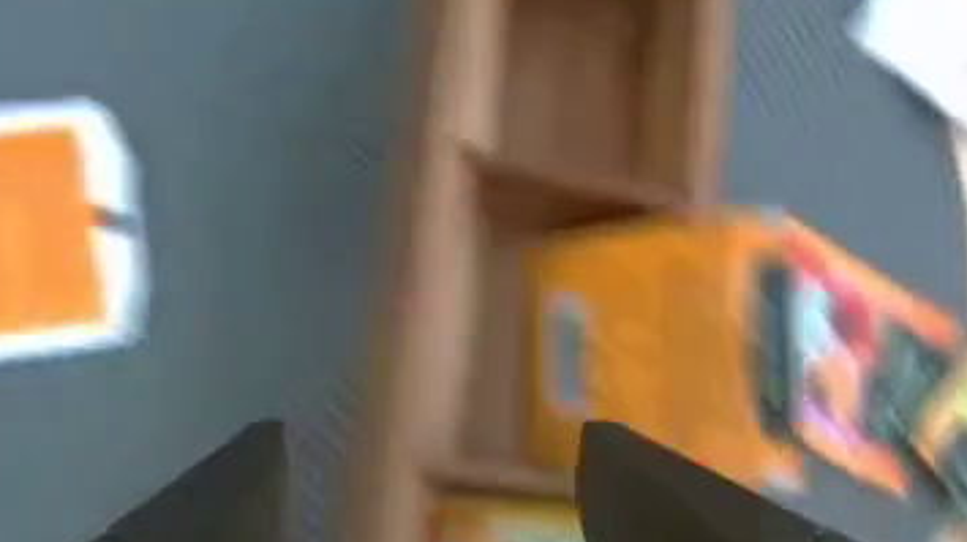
**Question:** How far must you still advance to be level with the tray at pixel (546, 221)?
[a] 15.3 centimetres [b] 7.1 centimetres
**Answer:** [a]

**Question:** Need depth of the orange sachet at pixel (655, 344) from the camera.
[a] 14.7 centimetres [b] 23.0 centimetres
**Answer:** [b]

**Question:** Sideways move to line up with the tray at pixel (546, 221), please.
[a] 4.3 centimetres to the right [b] 4.3 centimetres to the left
**Answer:** [a]

